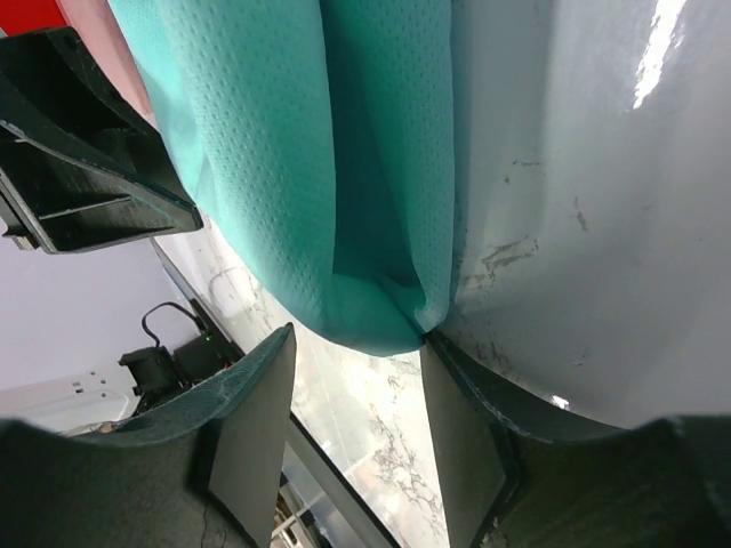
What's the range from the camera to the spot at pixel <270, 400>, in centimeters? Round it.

Around 11 cm.

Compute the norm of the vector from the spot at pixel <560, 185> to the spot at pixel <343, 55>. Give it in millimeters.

Around 50 mm.

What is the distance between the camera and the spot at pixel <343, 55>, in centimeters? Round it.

Around 9 cm.

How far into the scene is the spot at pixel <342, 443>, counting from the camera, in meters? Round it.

Around 0.36 m.

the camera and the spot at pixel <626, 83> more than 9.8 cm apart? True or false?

False.

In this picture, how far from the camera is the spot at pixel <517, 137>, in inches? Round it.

Around 3 in.

